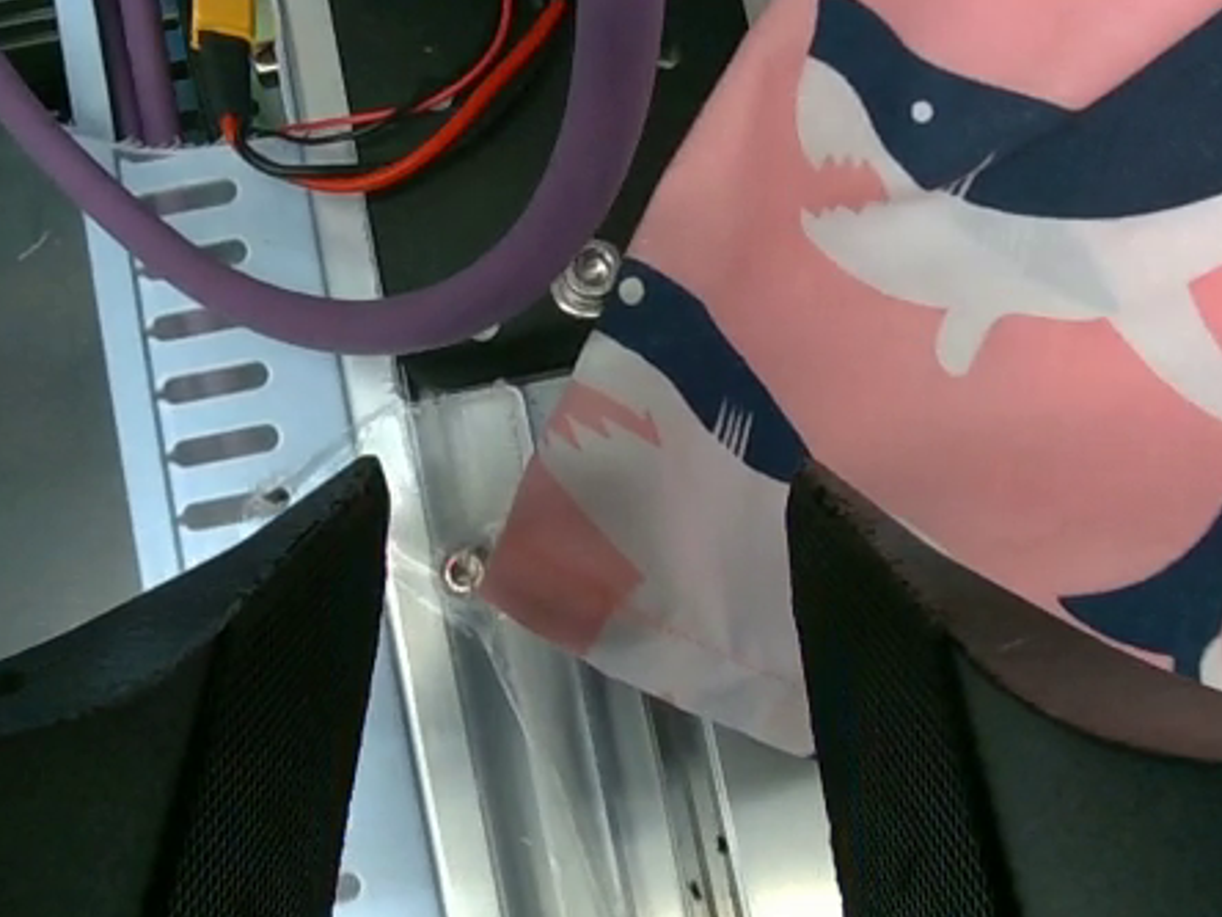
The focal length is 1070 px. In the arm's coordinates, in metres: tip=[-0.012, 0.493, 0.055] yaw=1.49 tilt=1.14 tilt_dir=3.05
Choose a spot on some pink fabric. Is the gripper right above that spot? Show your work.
Pink fabric: at (1047, 414)
Going straight down, the gripper lands at: (556, 607)
Offset right in the picture ≈ 0.089 m
Offset up in the picture ≈ 0.030 m
Picture right, in the arm's axes = (cos(yaw), sin(yaw)) = (cos(1.49), sin(1.49)) = (0.081, 0.997)
Picture up, in the arm's axes = (-sin(yaw), cos(yaw)) = (-0.997, 0.081)
Move = offset right · picture right + offset up · picture up = 0.089 · (0.081, 0.997) + 0.030 · (-0.997, 0.081) = (-0.023, 0.091) m
New position = tip + move = (-0.012, 0.493) + (-0.023, 0.091) = (-0.035, 0.584) m
Length of the move = √((-0.023)² + 0.091²) = 0.094 m
Lined up (within 0.02 m)? 0.094 ≥ 0.02, so no
